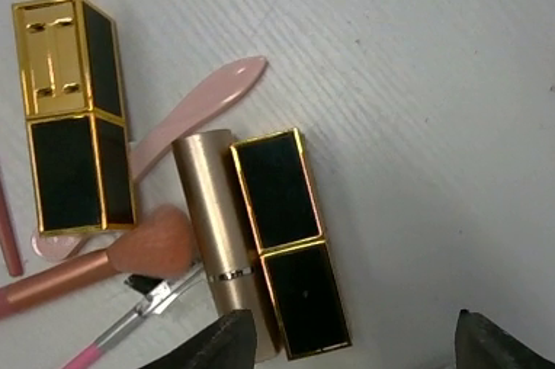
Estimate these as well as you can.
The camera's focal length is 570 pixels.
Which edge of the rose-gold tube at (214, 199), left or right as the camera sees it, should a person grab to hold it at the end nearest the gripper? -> right
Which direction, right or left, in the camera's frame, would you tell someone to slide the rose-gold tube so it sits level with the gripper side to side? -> right
